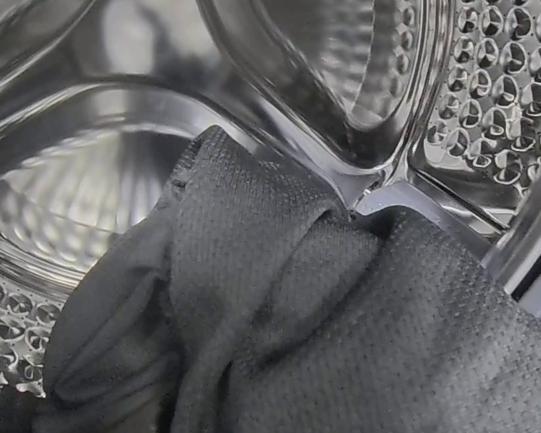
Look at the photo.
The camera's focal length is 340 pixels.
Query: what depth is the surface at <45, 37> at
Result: 21.2 cm or so.
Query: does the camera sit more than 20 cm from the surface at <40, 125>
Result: Yes
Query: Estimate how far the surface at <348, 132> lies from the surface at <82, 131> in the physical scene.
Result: I get 22.7 cm.
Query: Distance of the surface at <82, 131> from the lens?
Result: Maybe 26.0 cm.
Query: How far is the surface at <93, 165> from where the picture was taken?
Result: 27.6 cm.
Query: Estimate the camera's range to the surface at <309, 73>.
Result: Close to 27.1 cm.
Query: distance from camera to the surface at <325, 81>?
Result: Close to 27.9 cm.
